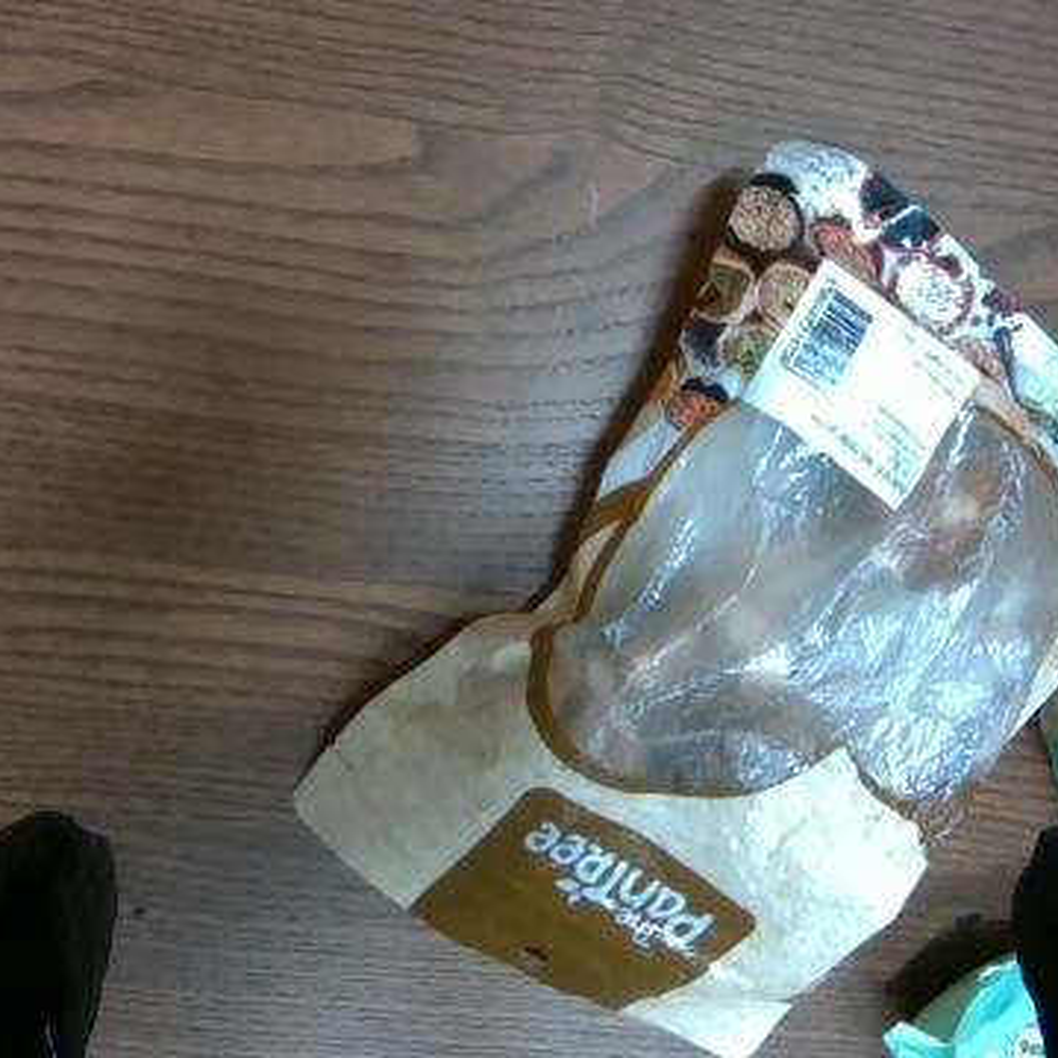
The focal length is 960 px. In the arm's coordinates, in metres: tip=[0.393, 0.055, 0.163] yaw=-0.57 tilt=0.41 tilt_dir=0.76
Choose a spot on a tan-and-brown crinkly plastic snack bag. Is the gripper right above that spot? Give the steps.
Tan-and-brown crinkly plastic snack bag: pixel (648, 789)
Where the gripper would land: (493, 632)
Offset right in the picture ≈ 0.035 m
Offset up in the picture ≈ -0.033 m
Picture right, in the arm's axes = (cos(yaw), sin(yaw)) = (cos(-0.57), sin(-0.57)) = (0.842, -0.540)
Picture up, in the arm's axes = (-sin(yaw), cos(yaw)) = (0.540, 0.842)
Move = offset right * picture right + offset up * picture up = 0.035 * (0.842, -0.540) + (-0.033) * (0.540, 0.842) = (0.012, -0.047) m
Goal = tip + move = (0.393, 0.055) + (0.012, -0.047) = (0.405, 0.008) m
Length of the move = sqrt(0.012^2 + (-0.047)^2) = 0.049 m
Lined up (within 0.02 m)? 0.049 >= 0.02, so no
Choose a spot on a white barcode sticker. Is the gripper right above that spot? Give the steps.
White barcode sticker: pixel (862, 383)
Where the gripper would land: (493, 632)
Offset right in the picture ≈ 0.084 m
Offset up in the picture ≈ 0.062 m
Picture right, in the arm's axes = (cos(yaw), sin(yaw)) = (cos(-0.57), sin(-0.57)) = (0.842, -0.540)
Picture up, in the arm's axes = (-sin(yaw), cos(yaw)) = (0.540, 0.842)
Move = offset right * picture right + offset up * picture up = 0.084 * (0.842, -0.540) + 0.062 * (0.540, 0.842) = (0.104, 0.007) m
Goal = tip + move = (0.393, 0.055) + (0.104, 0.007) = (0.497, 0.062) m
Length of the move = sqrt(0.104^2 + 0.007^2) = 0.104 m
Lined up (within 0.02 m)? 0.104 >= 0.02, so no
